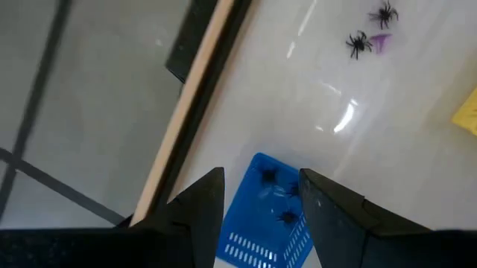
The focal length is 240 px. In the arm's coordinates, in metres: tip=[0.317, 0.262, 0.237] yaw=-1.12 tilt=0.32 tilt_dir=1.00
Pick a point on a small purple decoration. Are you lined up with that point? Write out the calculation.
Small purple decoration: pixel (378, 39)
Where the gripper would land: (277, 137)
Gap right in the image ≈ 0.128 m
Gap up in the image ≈ 0.127 m
Image right, in the arm's axes = (cos(yaw), sin(yaw)) = (cos(-1.12), sin(-1.12)) = (0.436, -0.900)
Image up, in the arm's axes = (-sin(yaw), cos(yaw)) = (0.900, 0.436)
Move = gap right × image right + gap up × image up = 0.128 × (0.436, -0.900) + 0.127 × (0.900, 0.436) = (0.170, -0.060) m
Target = tip + move = (0.317, 0.262) + (0.170, -0.060) = (0.487, 0.202) m
Distance to move = √(0.170² + (-0.060)²) = 0.180 m
Lined up (within 0.02 m)? 0.180 ≥ 0.02, so no
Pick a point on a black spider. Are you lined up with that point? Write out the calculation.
Black spider: pixel (386, 12)
Where the gripper would land: (277, 137)
Gap right in the image ≈ 0.136 m
Gap up in the image ≈ 0.160 m
Image right, in the arm's axes = (cos(yaw), sin(yaw)) = (cos(-1.12), sin(-1.12)) = (0.436, -0.900)
Image up, in the arm's axes = (-sin(yaw), cos(yaw)) = (0.900, 0.436)
Move = gap right × image right + gap up × image up = 0.136 × (0.436, -0.900) + 0.160 × (0.900, 0.436) = (0.203, -0.053) m
Target = tip + move = (0.317, 0.262) + (0.203, -0.053) = (0.520, 0.209) m
Distance to move = √(0.203² + (-0.053)²) = 0.210 m
Lined up (within 0.02 m)? 0.210 ≥ 0.02, so no
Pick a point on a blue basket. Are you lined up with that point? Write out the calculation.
Blue basket: pixel (262, 242)
Where the gripper would land: (277, 137)
Gap right in the image ≈ -0.022 m
Gap up in the image ≈ -0.157 m
Image right, in the arm's axes = (cos(yaw), sin(yaw)) = (cos(-1.12), sin(-1.12)) = (0.436, -0.900)
Image up, in the arm's axes = (-sin(yaw), cos(yaw)) = (0.900, 0.436)
Move = gap right × image right + gap up × image up = -0.022 × (0.436, -0.900) + (-0.157) × (0.900, 0.436) = (-0.151, -0.049) m
Target = tip + move = (0.317, 0.262) + (-0.151, -0.049) = (0.166, 0.213) m
Distance to move = √((-0.151)² + (-0.049)²) = 0.159 m
Lined up (within 0.02 m)? 0.159 ≥ 0.02, so no
